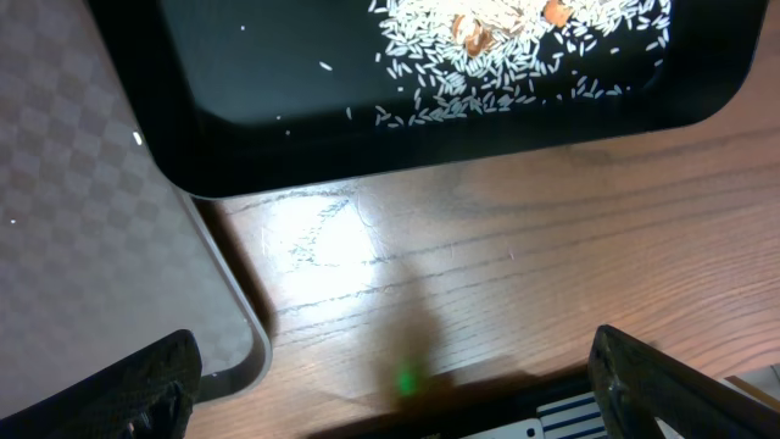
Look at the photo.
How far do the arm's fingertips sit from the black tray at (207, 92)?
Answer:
It's 17.0 centimetres.
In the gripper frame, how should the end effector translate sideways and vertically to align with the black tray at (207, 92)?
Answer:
Move the gripper 9.2 centimetres left and 4.6 centimetres up.
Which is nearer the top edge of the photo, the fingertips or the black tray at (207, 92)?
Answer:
The black tray at (207, 92) is closer to the top edge than the fingertips.
